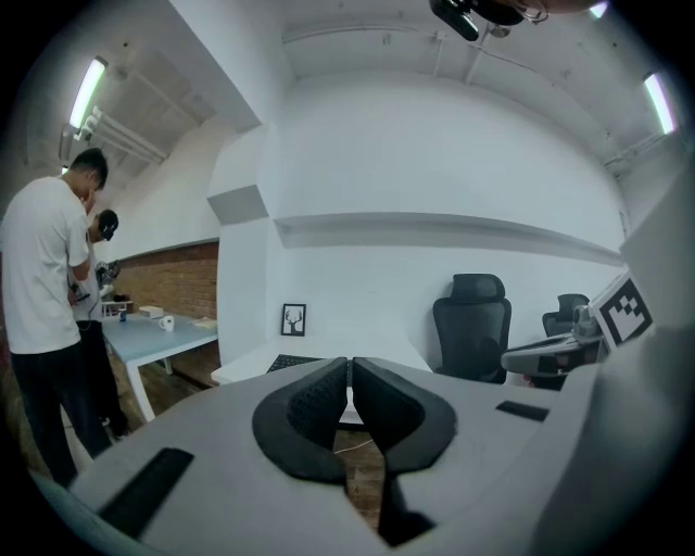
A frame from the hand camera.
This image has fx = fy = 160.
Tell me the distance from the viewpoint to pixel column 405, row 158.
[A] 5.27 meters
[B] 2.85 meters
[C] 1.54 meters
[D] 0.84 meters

D

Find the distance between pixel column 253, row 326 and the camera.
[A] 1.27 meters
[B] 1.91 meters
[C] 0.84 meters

C

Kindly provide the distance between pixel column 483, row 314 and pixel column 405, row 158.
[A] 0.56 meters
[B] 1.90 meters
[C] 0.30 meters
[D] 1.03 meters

D

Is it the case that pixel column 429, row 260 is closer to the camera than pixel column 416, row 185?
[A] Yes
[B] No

B

